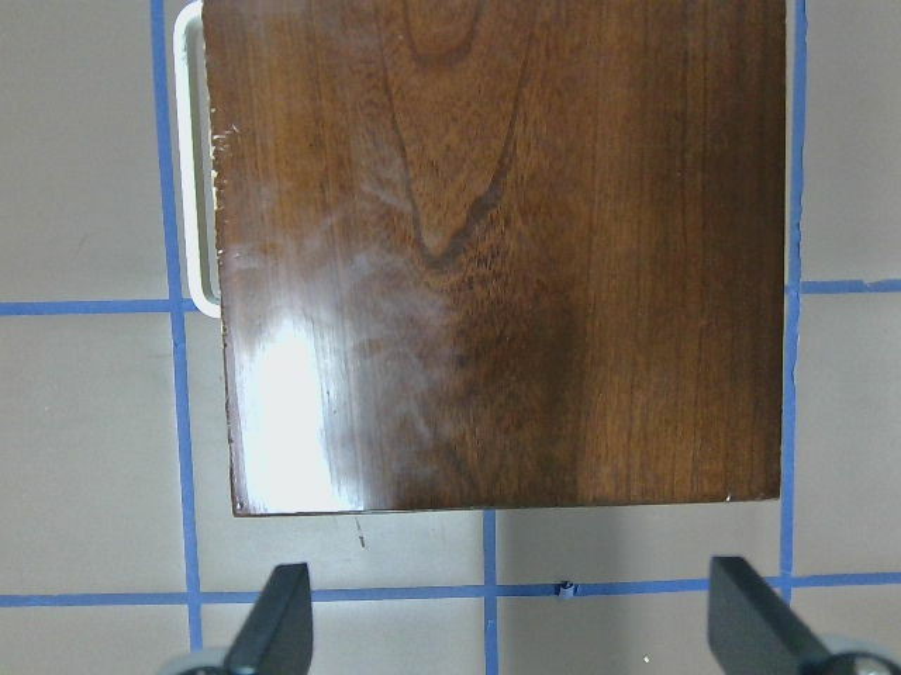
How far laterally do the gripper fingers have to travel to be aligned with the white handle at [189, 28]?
left 16.8 cm
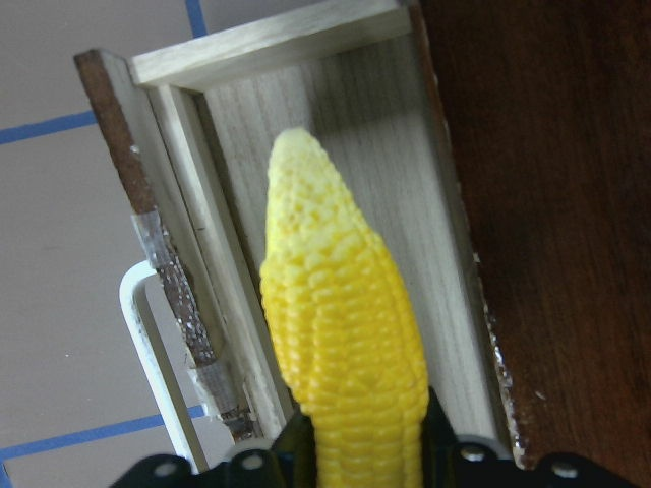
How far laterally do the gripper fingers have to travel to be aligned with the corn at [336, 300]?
left 1.0 cm
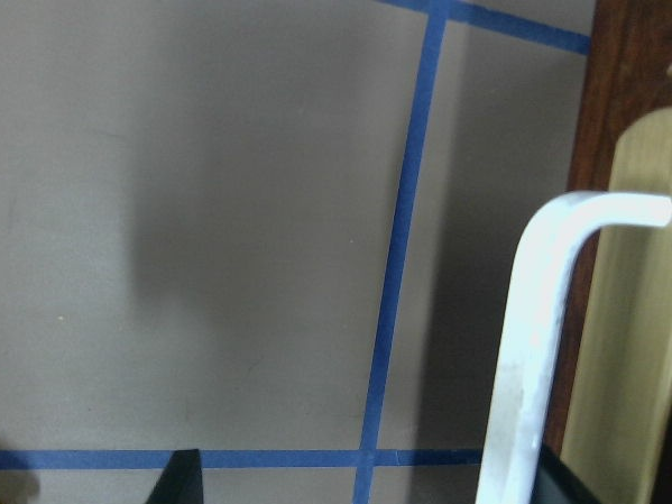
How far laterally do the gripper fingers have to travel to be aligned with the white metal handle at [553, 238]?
right 5.3 cm
